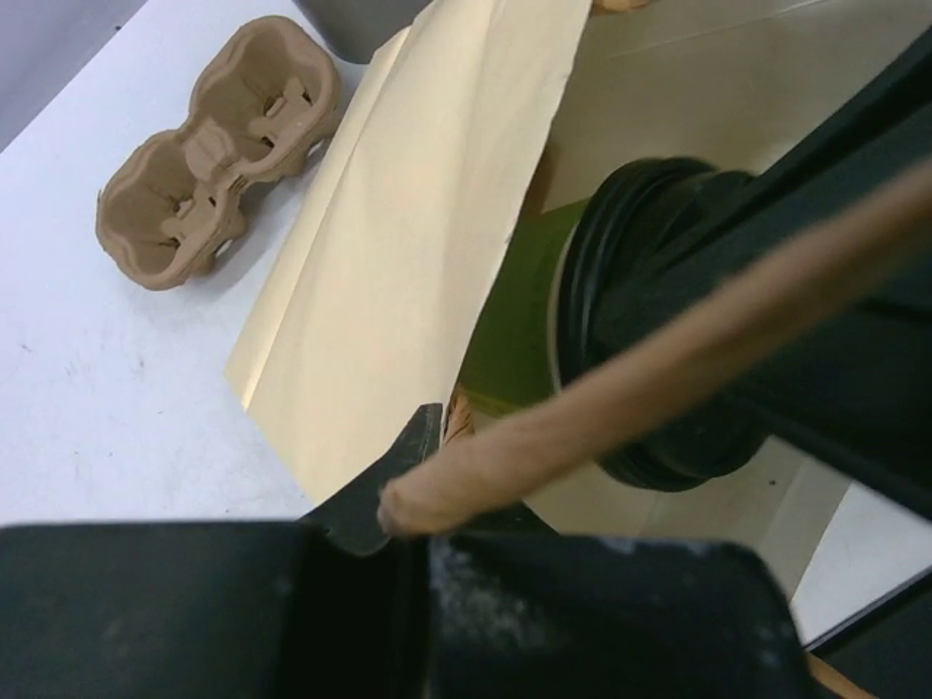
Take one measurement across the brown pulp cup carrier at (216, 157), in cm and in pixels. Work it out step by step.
Real size ≈ 21.2 cm
Opposite edges: (118, 266), (318, 46)
Apparent size = sqrt((318 - 118)^2 + (266 - 46)^2) = 297 px
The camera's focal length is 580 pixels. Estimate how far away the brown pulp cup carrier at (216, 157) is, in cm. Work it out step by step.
Distance = focal length * real size / apparent size = 580 * 21.2 / 297 = 41.4 cm
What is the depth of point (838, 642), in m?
0.301
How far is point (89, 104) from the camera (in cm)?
52.1
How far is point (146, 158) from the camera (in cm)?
42.1
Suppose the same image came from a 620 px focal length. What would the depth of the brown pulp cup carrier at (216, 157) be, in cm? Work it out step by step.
Distance = focal length * real size / apparent size = 620 * 21.2 / 297 = 44.3 cm
